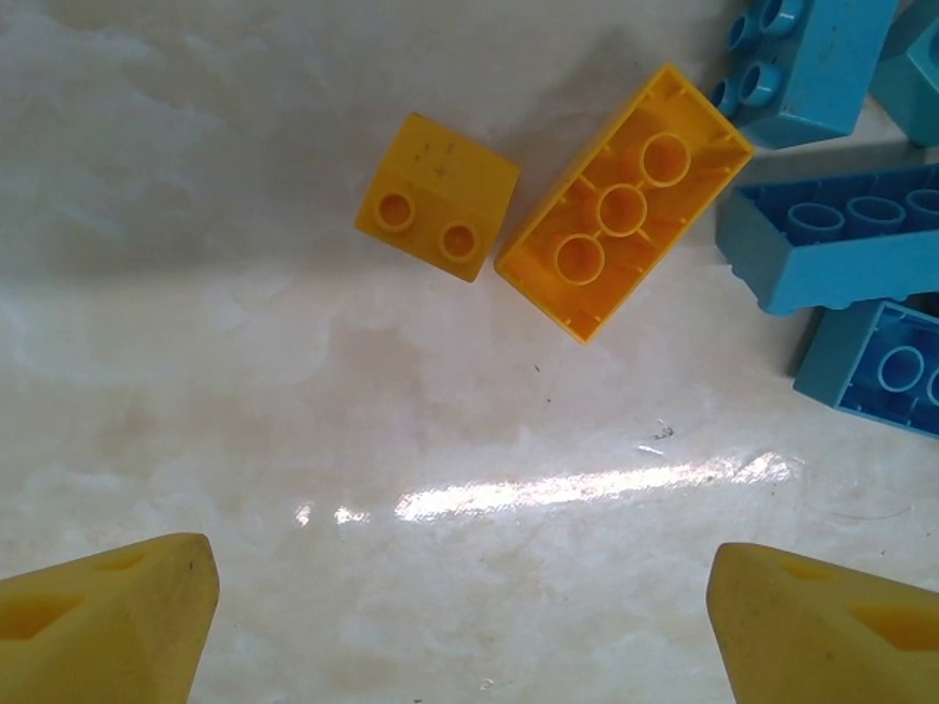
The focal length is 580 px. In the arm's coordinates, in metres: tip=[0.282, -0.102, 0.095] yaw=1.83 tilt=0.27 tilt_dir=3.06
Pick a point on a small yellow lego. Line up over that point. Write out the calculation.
Small yellow lego: pixel (437, 217)
Where the gripper would land: (438, 414)
Error right in the picture: about -0.002 m
Error up in the picture: about 0.058 m
Picture right, in the arm's axes = (cos(yaw), sin(yaw)) = (cos(1.83), sin(1.83)) = (-0.256, 0.967)
Picture up, in the arm's axes = (-sin(yaw), cos(yaw)) = (-0.967, -0.256)
Move = error right * picture right + error up * picture up = -0.002 * (-0.256, 0.967) + 0.058 * (-0.967, -0.256) = (-0.056, -0.017) m
New position = tip + move = (0.282, -0.102) + (-0.056, -0.017) = (0.226, -0.119) m
Length of the move = sqrt((-0.056)^2 + (-0.017)^2) = 0.059 m
Lined up before moving (within 0.02 m)? 0.059 >= 0.02, so no
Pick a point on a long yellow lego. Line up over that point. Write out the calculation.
Long yellow lego: pixel (624, 204)
Where the gripper would land: (438, 414)
Error right in the picture: about 0.045 m
Error up in the picture: about 0.061 m
Picture right, in the arm's axes = (cos(yaw), sin(yaw)) = (cos(1.83), sin(1.83)) = (-0.256, 0.967)
Picture up, in the arm's axes = (-sin(yaw), cos(yaw)) = (-0.967, -0.256)
Move = error right * picture right + error up * picture up = 0.045 * (-0.256, 0.967) + 0.061 * (-0.967, -0.256) = (-0.071, 0.028) m
New position = tip + move = (0.282, -0.102) + (-0.071, 0.028) = (0.211, -0.074) m
Length of the move = sqrt((-0.071)^2 + 0.028^2) = 0.076 m
Lined up before moving (within 0.02 m)? 0.076 >= 0.02, so no
